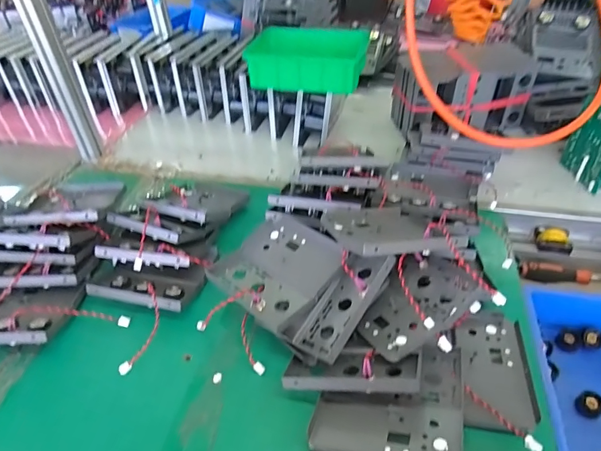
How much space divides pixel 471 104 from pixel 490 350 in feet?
1.984

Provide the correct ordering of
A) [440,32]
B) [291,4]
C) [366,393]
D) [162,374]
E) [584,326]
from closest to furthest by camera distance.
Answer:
[366,393] < [162,374] < [584,326] < [291,4] < [440,32]

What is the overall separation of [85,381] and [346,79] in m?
0.684

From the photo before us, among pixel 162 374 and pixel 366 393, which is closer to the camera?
pixel 366 393

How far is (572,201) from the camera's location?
32.03 inches

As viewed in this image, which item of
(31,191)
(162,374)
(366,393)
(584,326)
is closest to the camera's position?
(366,393)

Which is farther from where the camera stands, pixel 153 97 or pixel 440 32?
pixel 440 32

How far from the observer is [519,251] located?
0.757 meters

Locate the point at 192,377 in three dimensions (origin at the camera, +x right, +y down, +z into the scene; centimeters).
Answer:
(-14.2, 19.9, 54.0)

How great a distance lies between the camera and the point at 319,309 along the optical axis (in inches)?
21.52

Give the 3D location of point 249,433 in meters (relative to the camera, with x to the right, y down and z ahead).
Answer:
(-0.060, 0.243, 0.483)

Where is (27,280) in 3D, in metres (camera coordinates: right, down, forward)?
(-0.419, 0.084, 0.625)

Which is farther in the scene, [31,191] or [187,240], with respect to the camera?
[31,191]

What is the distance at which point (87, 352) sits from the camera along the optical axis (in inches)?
22.22

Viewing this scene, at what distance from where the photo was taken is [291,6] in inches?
46.94

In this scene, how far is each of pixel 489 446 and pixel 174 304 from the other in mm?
427

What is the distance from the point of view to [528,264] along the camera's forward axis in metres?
0.733

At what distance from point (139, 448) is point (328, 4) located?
1.169 m

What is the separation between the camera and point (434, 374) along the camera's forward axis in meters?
0.492

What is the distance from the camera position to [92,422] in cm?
49.4

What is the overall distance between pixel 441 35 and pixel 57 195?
1.307 metres

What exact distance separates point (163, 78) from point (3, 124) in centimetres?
57.0

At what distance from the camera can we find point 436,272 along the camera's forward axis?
22.10 inches
